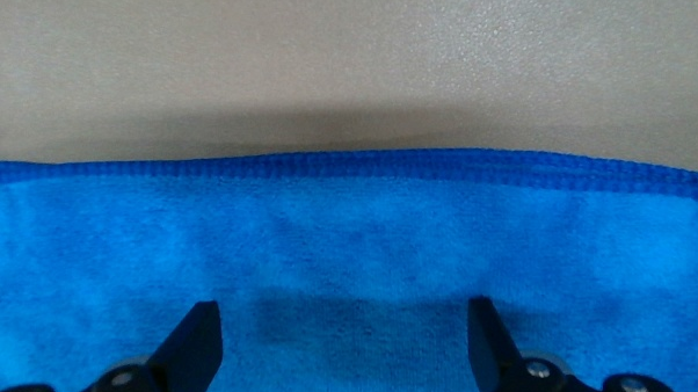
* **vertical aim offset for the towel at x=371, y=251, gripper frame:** 27 mm up.
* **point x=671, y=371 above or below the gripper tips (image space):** Below.
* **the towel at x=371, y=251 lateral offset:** 10 mm right.
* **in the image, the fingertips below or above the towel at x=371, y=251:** Below.
